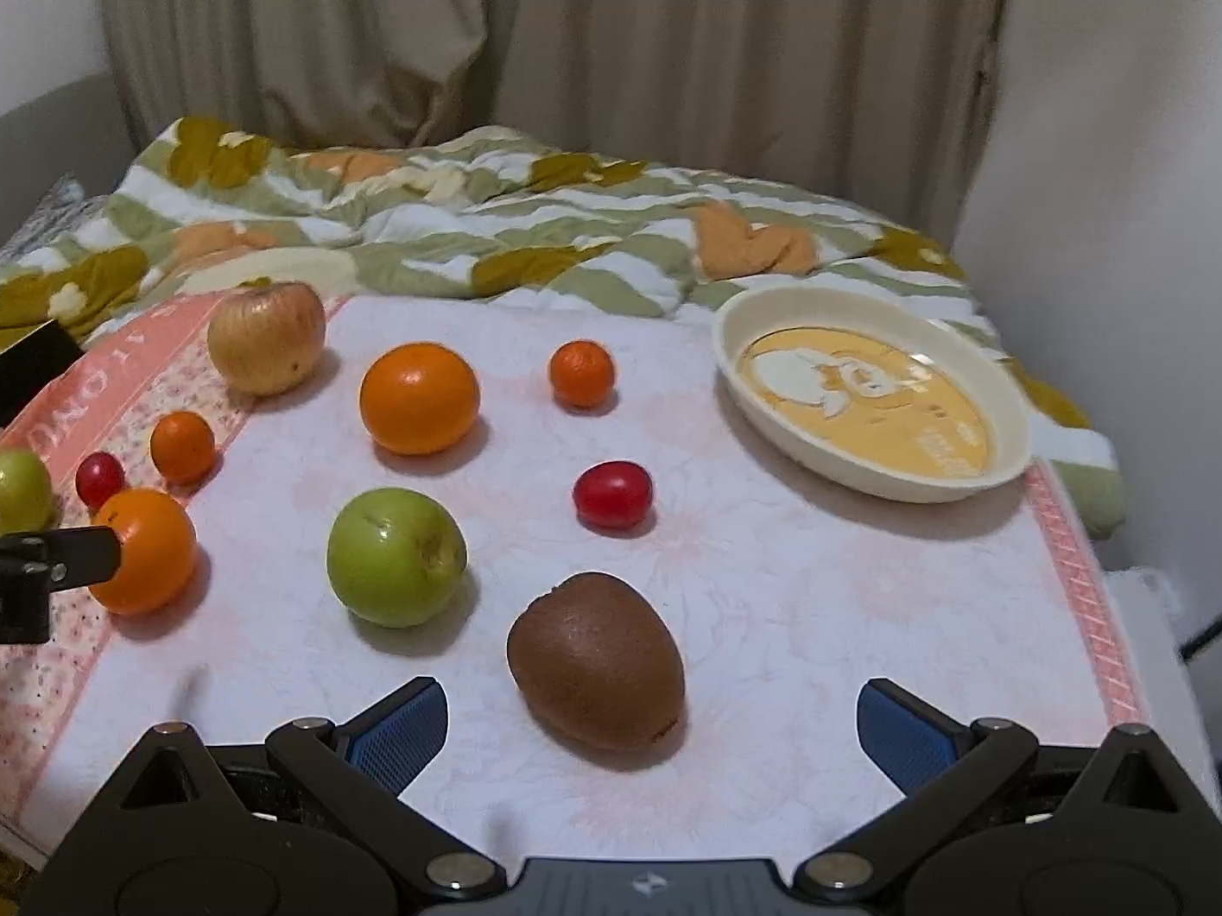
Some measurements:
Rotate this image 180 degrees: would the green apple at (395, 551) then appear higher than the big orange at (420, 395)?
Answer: Yes
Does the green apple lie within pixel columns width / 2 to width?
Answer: No
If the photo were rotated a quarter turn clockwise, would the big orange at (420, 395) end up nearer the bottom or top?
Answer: Top
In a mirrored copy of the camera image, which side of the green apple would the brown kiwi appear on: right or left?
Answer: Left
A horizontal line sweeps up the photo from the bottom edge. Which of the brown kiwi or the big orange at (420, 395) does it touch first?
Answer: The brown kiwi
